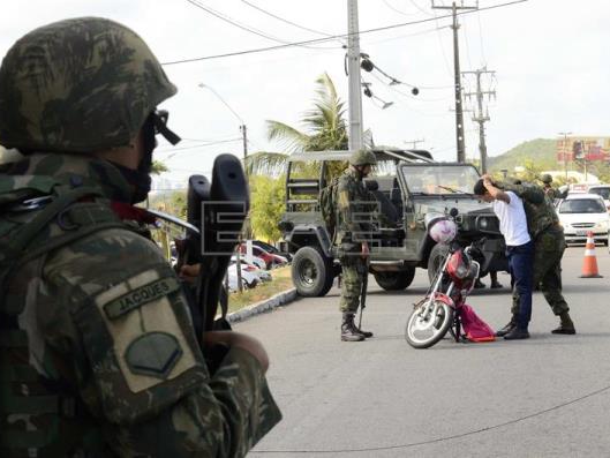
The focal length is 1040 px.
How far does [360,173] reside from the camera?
10136 mm

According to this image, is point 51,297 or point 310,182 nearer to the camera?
point 51,297

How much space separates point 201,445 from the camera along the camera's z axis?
1653mm

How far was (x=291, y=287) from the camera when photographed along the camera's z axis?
1683 cm

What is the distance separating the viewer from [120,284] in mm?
1598

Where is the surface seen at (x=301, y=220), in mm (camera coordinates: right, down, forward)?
(-55, -128, 16375)

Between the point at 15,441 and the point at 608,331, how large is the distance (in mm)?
9578

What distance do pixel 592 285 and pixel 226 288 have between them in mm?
15023

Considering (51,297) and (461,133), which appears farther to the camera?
(461,133)

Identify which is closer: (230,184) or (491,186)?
(230,184)

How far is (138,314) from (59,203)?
0.23 meters

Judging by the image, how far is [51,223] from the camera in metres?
1.66

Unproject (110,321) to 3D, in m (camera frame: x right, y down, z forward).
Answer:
(-0.30, 0.14, 1.59)

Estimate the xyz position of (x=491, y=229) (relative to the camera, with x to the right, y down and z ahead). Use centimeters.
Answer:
(267, 0, 1480)

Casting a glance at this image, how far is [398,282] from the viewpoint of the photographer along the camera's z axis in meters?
16.8

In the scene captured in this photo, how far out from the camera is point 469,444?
229 inches

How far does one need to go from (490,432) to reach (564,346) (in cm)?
363

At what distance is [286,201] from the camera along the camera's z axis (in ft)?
56.2

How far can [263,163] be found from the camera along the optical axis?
3124 cm

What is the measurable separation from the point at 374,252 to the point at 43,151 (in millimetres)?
13959

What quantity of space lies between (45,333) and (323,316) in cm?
1144

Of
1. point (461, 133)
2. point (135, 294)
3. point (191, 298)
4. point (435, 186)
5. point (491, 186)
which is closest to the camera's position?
point (135, 294)

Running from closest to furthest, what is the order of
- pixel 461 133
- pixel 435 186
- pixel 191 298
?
pixel 191 298 → pixel 435 186 → pixel 461 133
